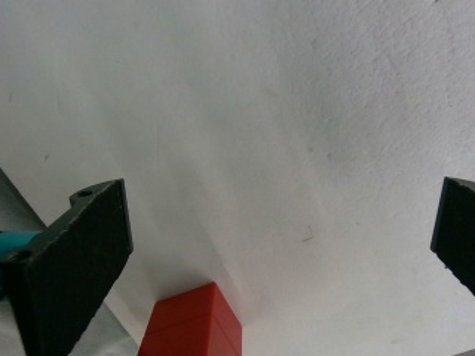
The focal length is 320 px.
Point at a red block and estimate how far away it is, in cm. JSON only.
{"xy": [192, 324], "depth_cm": 12.7}
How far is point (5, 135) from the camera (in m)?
0.12
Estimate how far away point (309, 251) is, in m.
0.14
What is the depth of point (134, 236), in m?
0.14
